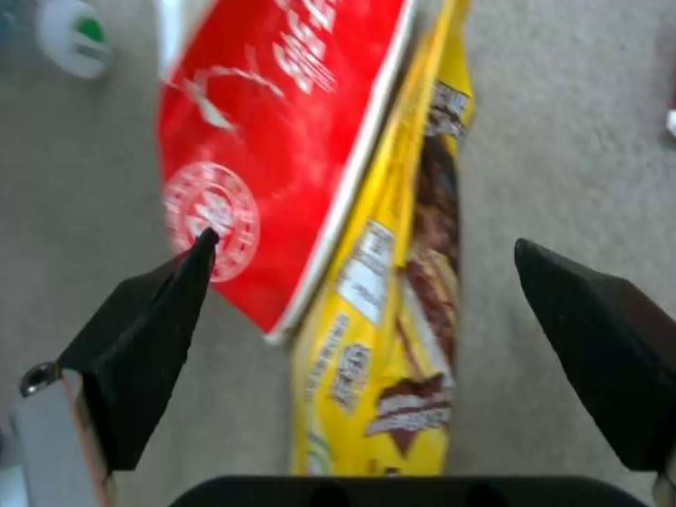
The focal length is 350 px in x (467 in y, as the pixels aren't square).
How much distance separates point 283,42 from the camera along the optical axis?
0.152 metres

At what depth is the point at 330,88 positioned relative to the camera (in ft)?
0.519

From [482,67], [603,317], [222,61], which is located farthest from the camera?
[482,67]

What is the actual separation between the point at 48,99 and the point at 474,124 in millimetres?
256

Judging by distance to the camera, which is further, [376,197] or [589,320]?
[376,197]

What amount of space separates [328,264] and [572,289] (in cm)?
9.3

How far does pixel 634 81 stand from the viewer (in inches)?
6.33

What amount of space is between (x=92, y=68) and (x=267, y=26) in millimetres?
138

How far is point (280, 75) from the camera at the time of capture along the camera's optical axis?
6.02 inches

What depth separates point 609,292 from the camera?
0.280 feet

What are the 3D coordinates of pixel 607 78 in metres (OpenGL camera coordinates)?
(0.128, 0.063, -0.163)

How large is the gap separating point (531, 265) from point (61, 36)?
10.26 inches

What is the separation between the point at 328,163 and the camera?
15.5 cm

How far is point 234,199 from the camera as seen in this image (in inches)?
5.91

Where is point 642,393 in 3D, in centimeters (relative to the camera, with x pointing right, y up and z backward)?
(6.4, -2.2, -7.2)

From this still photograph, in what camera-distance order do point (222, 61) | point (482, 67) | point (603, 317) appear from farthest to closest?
1. point (482, 67)
2. point (222, 61)
3. point (603, 317)

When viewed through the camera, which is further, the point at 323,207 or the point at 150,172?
the point at 150,172

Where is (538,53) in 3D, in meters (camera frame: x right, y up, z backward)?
(0.101, 0.076, -0.173)

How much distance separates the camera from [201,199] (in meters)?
0.147

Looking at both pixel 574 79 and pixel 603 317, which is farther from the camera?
pixel 574 79

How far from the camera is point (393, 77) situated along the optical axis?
0.530ft

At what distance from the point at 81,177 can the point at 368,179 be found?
173 mm

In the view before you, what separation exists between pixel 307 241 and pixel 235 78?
0.060 m
